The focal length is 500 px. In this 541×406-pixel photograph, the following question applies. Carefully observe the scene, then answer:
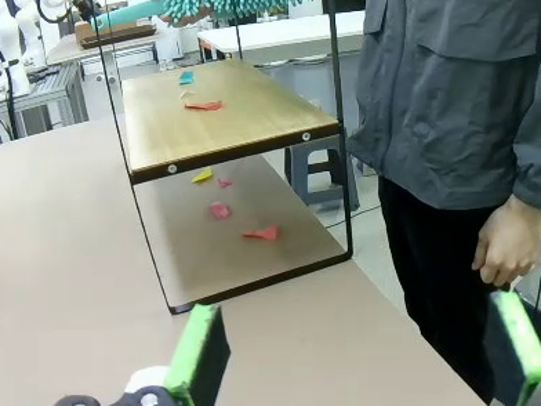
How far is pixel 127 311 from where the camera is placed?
515mm

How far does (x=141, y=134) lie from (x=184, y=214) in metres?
0.203

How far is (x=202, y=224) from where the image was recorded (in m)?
0.664

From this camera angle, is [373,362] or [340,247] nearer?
[373,362]

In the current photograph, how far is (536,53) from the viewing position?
0.516m

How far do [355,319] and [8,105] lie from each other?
2.196 metres

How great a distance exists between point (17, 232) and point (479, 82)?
2.271 ft

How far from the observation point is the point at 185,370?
10.7cm

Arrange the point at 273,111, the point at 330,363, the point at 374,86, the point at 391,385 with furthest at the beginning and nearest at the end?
the point at 374,86 → the point at 273,111 → the point at 330,363 → the point at 391,385

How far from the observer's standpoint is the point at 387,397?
375 mm

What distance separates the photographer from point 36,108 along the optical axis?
242.2cm

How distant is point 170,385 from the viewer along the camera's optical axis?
10.2 cm

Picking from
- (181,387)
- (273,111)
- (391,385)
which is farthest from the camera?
(273,111)

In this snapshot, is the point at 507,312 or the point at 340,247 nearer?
the point at 507,312

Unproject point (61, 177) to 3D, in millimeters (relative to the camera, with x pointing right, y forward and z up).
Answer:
(-392, 875, 42)

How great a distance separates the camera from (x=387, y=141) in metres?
0.730

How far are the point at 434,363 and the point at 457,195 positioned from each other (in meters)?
0.301

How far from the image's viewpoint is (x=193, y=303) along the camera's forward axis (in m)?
0.516

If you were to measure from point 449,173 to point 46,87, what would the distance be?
2.198 meters

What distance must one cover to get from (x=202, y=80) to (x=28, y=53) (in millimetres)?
2292

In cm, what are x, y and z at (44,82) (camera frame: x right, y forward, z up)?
(-118.9, 235.9, 60.1)

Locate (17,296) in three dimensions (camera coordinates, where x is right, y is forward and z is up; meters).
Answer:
(-0.316, 0.557, -0.118)
